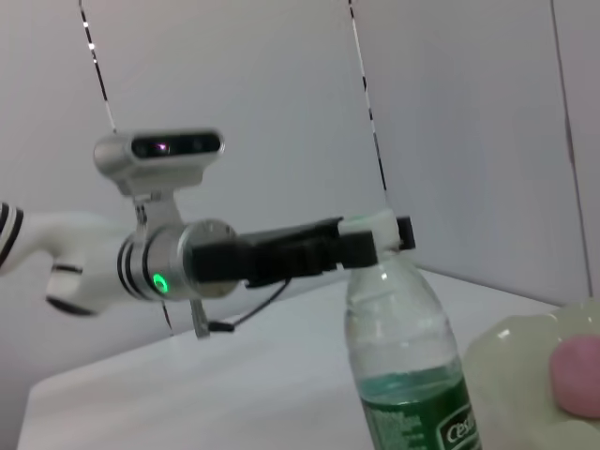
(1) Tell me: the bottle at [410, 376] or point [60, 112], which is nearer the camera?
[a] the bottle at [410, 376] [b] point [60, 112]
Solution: a
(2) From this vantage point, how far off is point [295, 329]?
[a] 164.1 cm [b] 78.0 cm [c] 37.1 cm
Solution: b
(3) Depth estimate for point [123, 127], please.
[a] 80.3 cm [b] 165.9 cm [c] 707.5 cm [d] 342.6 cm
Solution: a
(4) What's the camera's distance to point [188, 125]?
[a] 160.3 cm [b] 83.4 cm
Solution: b
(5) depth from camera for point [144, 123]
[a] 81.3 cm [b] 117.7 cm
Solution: a
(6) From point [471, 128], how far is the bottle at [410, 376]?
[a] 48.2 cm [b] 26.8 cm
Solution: a
